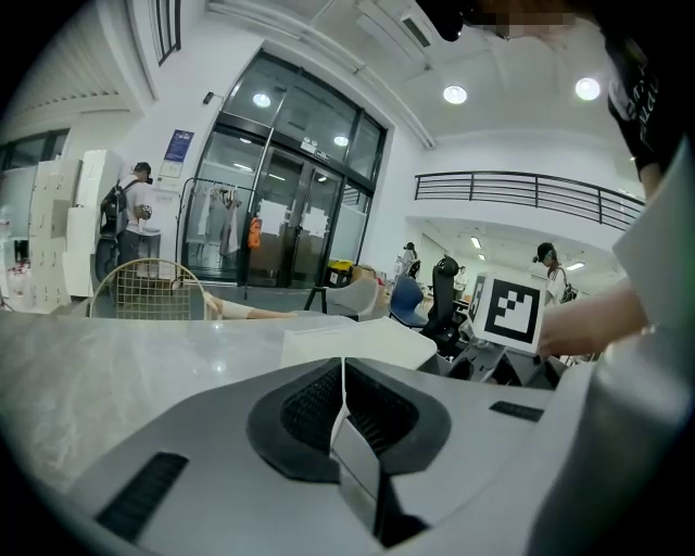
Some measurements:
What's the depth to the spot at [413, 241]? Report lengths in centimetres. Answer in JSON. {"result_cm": 503.1}
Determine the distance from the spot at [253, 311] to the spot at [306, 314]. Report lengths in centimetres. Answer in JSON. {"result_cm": 69.9}
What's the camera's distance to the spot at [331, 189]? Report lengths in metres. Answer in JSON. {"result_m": 3.247}
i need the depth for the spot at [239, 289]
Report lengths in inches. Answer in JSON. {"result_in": 100.9}
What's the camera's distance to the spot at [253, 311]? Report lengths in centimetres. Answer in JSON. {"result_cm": 51.0}
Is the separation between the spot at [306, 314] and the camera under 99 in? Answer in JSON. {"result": true}
